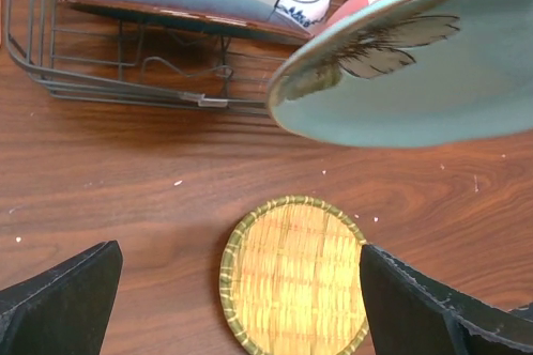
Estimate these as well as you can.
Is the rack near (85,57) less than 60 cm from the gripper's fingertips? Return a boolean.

true

